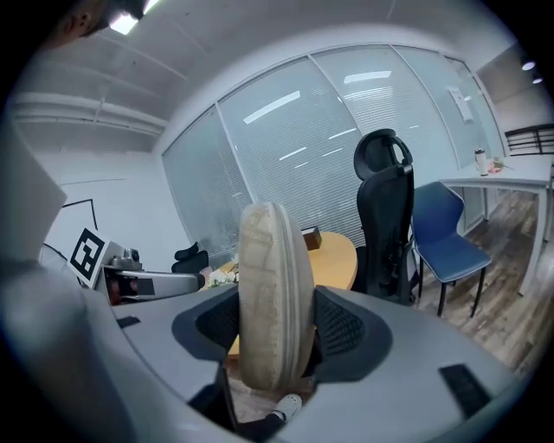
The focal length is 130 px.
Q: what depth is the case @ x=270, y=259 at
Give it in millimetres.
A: 76 mm
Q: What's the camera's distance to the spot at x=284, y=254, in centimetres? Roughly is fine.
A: 8 cm
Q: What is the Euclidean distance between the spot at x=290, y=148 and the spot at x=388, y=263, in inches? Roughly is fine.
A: 41 in
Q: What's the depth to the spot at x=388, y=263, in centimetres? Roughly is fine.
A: 48 cm
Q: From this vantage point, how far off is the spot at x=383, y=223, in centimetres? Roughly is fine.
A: 40 cm
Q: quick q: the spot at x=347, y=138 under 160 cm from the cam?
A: yes
